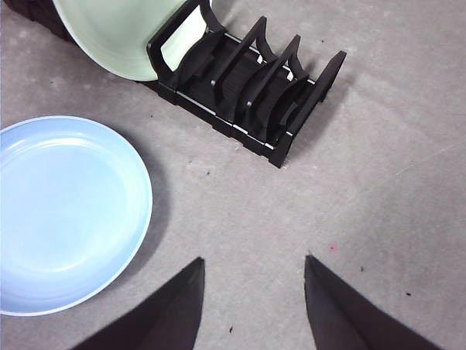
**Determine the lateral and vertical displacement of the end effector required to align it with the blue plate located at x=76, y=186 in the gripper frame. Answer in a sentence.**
In the tool frame, pointing the fingers straight at the blue plate located at x=76, y=186 calls for a shift of 18.8 centimeters left and 6.3 centimeters down.

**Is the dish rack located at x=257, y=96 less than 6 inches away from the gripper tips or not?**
No.

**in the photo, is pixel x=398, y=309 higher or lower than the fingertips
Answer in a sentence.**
In the photo, pixel x=398, y=309 appears lower than the fingertips.

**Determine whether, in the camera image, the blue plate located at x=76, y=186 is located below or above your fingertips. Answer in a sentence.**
The blue plate located at x=76, y=186 appears above the fingertips in the camera image.

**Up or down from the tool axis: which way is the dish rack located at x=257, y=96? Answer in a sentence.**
For pointing at the dish rack located at x=257, y=96, the required vertical shift in the end effector's frame is up.

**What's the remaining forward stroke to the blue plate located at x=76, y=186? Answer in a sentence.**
The gripper's remaining advance to be level with the blue plate located at x=76, y=186 is 24.1 centimeters.

